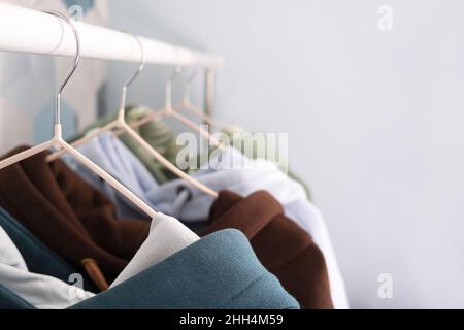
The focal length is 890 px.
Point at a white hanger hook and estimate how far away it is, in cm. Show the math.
Position in the image: (71, 69)
Edges: (60, 123), (70, 20)
Apparent size = √((70 - 60)² + (123 - 20)²) = 103 px
True size ≈ 9.7 cm
Distance from the camera = focal length × true size / apparent size = 890 × 9.7 / 103 = 83.8 cm
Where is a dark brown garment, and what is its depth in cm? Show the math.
Position in the image: (276, 244)
Edges: (221, 191), (332, 305)
Apparent size = √((332 - 221)² + (305 - 191)²) = 159 px
True size ≈ 17.6 cm
Distance from the camera = focal length × true size / apparent size = 890 × 17.6 / 159 = 98.5 cm
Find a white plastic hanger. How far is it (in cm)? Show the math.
Position in the image: (135, 135)
Edges: (117, 119), (216, 197)
Apparent size = √((216 - 117)² + (197 - 119)²) = 126 px
True size ≈ 14.5 cm
Distance from the camera = focal length × true size / apparent size = 890 × 14.5 / 126 = 102.4 cm
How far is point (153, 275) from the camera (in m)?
0.735
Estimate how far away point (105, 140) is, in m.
1.159
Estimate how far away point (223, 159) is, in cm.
119.2
